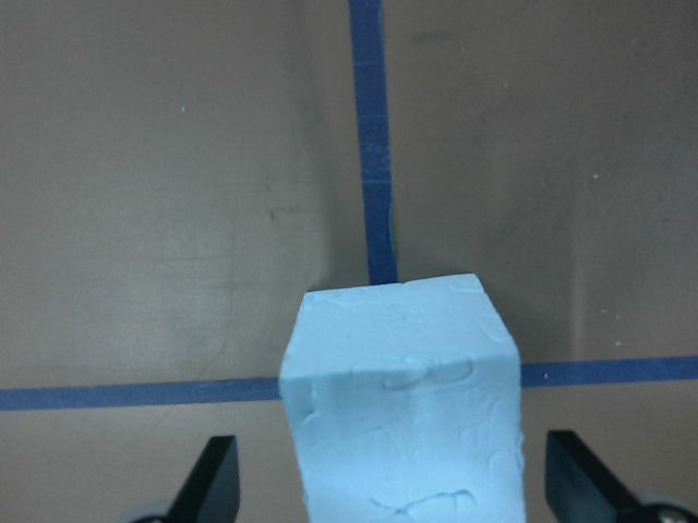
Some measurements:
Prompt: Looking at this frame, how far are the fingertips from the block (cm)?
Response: 4.5

